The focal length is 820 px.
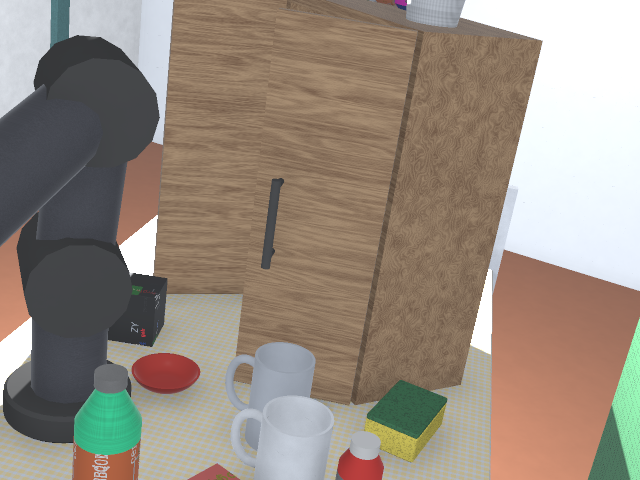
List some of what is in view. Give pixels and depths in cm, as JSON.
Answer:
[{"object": "bowl", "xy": [165, 372], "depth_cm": 106.5}, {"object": "bottle", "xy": [107, 430], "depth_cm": 74.1}]

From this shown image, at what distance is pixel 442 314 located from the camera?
3.535ft

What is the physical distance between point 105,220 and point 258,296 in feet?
0.786

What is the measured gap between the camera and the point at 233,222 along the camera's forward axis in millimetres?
1260

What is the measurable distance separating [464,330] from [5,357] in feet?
1.976

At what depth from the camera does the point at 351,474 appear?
82.1cm

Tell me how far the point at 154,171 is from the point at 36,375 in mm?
3156

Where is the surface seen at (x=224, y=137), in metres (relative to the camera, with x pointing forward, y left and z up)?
(1.203, 0.140, 0.150)

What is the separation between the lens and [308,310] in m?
1.020

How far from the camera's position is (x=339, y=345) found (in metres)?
1.030

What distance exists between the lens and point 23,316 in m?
2.528

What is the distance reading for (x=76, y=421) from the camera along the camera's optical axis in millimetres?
754

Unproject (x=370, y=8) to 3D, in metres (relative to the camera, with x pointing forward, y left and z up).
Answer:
(1.045, -0.064, 0.295)

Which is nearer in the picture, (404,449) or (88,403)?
(88,403)

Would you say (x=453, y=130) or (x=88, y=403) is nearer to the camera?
(x=88, y=403)

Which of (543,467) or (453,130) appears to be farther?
(543,467)

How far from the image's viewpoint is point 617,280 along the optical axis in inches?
137.10

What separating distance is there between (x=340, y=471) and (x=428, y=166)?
36.4 cm
